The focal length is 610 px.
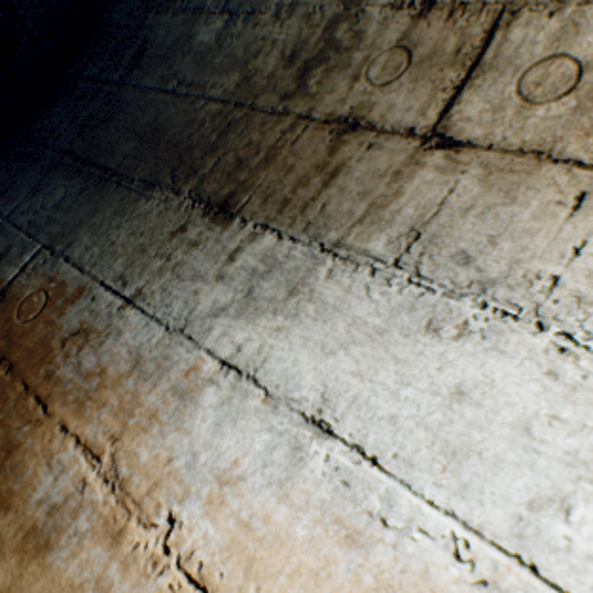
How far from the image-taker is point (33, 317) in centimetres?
162

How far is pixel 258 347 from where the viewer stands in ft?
4.13

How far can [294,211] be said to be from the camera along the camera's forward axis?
1.46m

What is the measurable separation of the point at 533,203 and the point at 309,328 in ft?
1.53

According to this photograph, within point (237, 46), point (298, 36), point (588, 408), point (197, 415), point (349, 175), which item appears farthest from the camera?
point (237, 46)

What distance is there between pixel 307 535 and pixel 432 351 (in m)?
0.38

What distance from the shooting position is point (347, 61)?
1.64 m

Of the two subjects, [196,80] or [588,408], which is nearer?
[588,408]

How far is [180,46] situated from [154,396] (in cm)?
137

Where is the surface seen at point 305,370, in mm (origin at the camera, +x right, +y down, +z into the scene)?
(9, 143, 1183)

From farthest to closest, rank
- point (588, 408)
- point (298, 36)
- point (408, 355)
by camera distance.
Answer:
point (298, 36) → point (408, 355) → point (588, 408)

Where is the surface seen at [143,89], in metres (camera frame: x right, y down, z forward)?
(-0.56, -0.74, 2.11)

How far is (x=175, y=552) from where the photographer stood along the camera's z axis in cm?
106

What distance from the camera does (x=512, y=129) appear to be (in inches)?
51.6

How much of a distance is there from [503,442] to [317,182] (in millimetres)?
746

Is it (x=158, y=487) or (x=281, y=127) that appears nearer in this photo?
(x=158, y=487)

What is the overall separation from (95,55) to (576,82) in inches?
73.4

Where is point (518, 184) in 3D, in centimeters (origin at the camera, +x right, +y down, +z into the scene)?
(40, -21, 124)

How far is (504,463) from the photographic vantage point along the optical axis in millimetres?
962

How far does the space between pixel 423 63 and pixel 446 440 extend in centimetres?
92

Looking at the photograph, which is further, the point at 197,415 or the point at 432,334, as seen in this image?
the point at 197,415

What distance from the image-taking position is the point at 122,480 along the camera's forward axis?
1.19 metres

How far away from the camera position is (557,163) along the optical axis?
48.5 inches
